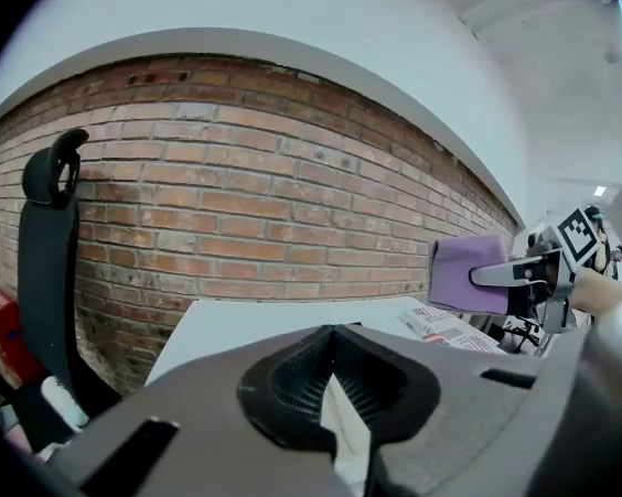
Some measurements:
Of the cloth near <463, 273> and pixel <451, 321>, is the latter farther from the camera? yes
